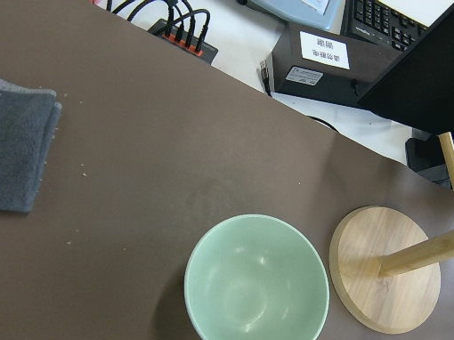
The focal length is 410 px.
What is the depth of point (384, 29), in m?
0.759
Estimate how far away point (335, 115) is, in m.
0.680
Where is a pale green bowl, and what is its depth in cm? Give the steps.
Pixel: (255, 287)
Endpoints: (184, 291), (328, 291)
Size in pixels = 328 − 184 = 144 px
Real size ≈ 13.3 cm
Depth = focal length × real size ÷ size in pixels = 410 × 13.3 ÷ 144 = 37.9 cm
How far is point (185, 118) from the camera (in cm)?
45.2
